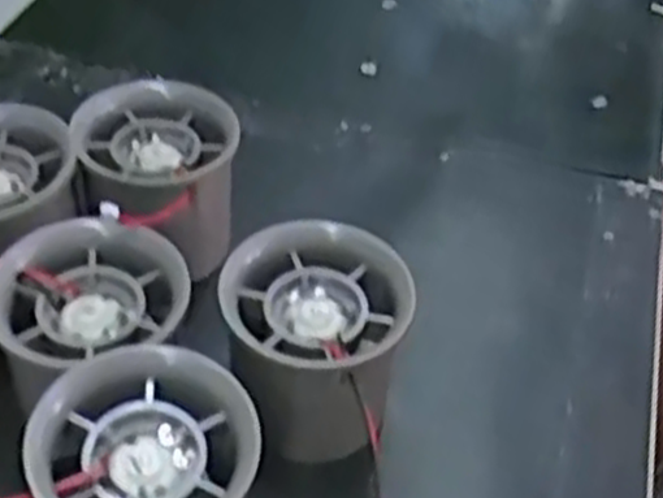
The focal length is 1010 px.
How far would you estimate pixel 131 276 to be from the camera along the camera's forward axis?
304mm

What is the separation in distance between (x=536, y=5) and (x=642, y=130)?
0.12m

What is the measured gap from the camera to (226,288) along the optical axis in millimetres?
291

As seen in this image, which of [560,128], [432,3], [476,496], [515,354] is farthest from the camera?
[432,3]

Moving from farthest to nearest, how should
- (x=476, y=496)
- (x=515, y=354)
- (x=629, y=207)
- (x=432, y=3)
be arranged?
1. (x=432, y=3)
2. (x=629, y=207)
3. (x=515, y=354)
4. (x=476, y=496)

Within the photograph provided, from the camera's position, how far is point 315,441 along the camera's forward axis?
315 mm

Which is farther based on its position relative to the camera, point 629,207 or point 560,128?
point 560,128

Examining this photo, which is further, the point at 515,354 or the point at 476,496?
the point at 515,354

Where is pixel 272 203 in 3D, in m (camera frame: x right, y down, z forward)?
(-0.024, -0.019, 0.411)

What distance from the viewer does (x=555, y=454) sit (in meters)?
0.32

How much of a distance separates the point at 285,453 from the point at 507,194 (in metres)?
0.16

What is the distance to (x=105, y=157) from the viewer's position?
0.34 m

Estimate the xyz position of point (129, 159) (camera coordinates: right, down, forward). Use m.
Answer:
(-0.069, -0.031, 0.344)

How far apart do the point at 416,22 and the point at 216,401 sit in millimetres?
280

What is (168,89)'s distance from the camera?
0.36 m

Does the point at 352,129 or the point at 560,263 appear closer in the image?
the point at 560,263

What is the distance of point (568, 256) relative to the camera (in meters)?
0.39

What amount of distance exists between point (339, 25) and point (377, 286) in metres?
0.22

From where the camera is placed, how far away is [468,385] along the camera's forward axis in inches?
13.56

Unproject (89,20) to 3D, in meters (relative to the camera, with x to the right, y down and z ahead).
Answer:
(-0.117, -0.111, 0.487)

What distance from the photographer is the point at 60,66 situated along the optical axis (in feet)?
1.49

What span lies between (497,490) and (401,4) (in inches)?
10.84

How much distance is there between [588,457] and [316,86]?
214mm
